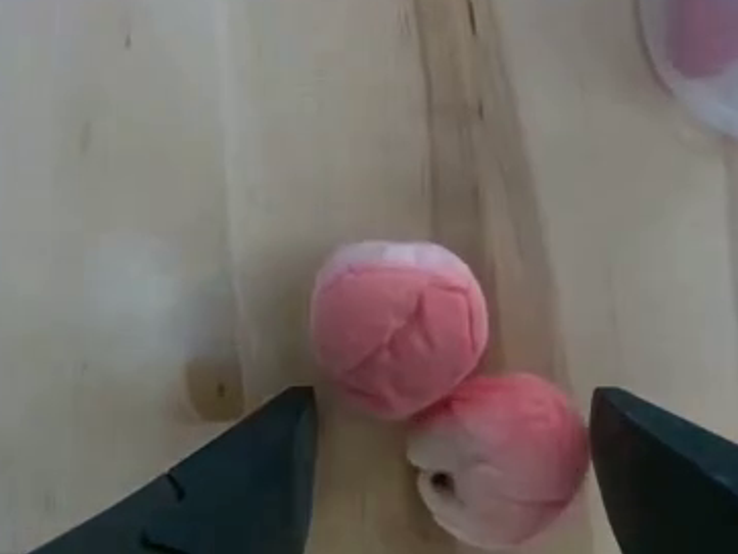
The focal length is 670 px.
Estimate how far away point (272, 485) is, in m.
0.078
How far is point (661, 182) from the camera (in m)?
0.119
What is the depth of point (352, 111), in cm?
11.3
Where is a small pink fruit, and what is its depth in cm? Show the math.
Position in the image: (499, 440)
Edge pixels: (430, 508), (571, 408)
Size in pixels = sqrt((571 - 430)**2 + (508 - 408)**2) = 173 px
Real size ~ 2.7 cm
Depth = focal length * real size / size in pixels = 670 * 2.7 / 173 = 10.5 cm
